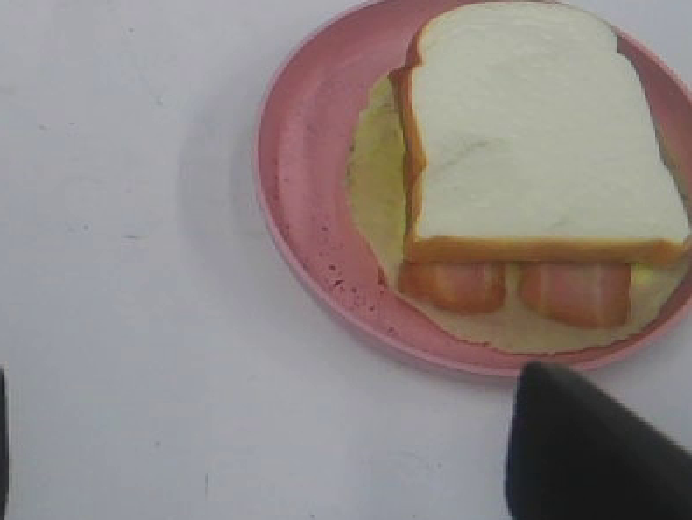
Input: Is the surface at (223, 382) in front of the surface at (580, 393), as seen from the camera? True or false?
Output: False
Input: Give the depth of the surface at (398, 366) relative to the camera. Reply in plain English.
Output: About 38.0 cm from the camera.
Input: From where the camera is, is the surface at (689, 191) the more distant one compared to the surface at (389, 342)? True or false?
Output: True
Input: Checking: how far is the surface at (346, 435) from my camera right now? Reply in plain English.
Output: It's about 36.4 cm away.
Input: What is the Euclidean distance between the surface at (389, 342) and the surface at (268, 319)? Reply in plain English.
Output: Best guess: 6.2 cm.
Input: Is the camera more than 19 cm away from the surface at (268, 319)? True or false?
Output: True
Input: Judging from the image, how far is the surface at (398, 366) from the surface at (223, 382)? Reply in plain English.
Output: roughly 7.5 cm
